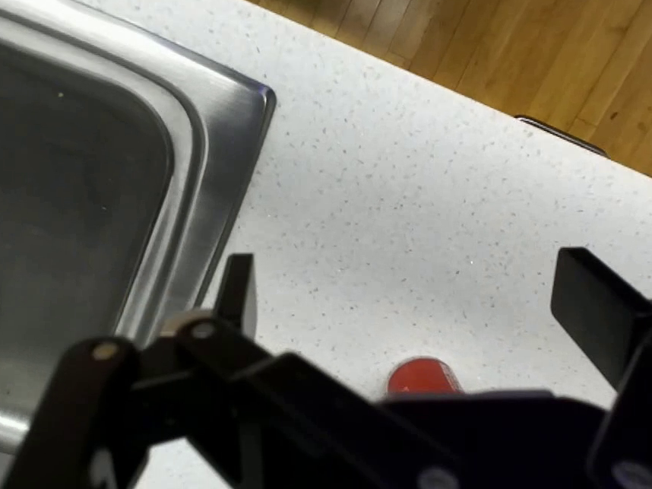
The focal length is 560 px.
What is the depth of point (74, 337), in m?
0.548
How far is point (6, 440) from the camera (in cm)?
52.8
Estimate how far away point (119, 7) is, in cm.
35.1
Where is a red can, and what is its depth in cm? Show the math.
Pixel: (422, 378)
Edges: (389, 377), (454, 374)
Span in pixels = √((454 - 389)² + (377 - 374)²) = 65 px
Actual span ≈ 5.1 cm
Distance = focal length · actual span / span in pixels = 560 · 5.1 / 65 = 43.9 cm
